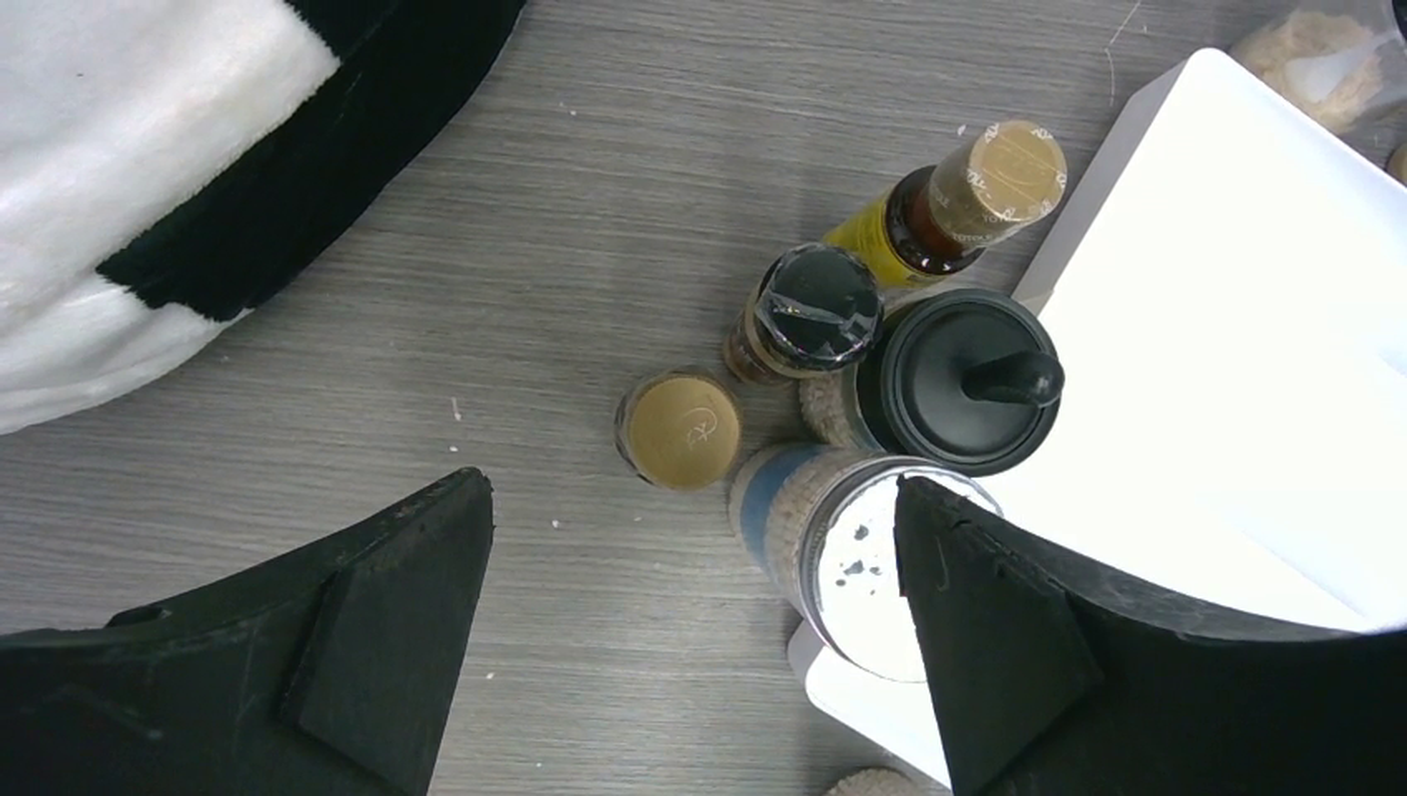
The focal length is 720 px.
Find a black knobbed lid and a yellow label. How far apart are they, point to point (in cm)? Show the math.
Black knobbed lid: pixel (964, 390), depth ≈ 22.5 cm
Yellow label: pixel (861, 236), depth ≈ 25.5 cm
Difference in the image plane ≈ 6.1 cm
Depth difference = 25.5 − 22.5 = 3.0 cm
Distance = √(difference in the image plane² + depth difference²) = √(6.1² + 3.0²) = 6.8 cm
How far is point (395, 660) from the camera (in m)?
0.104
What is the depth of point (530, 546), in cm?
32.1
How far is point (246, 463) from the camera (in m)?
0.310
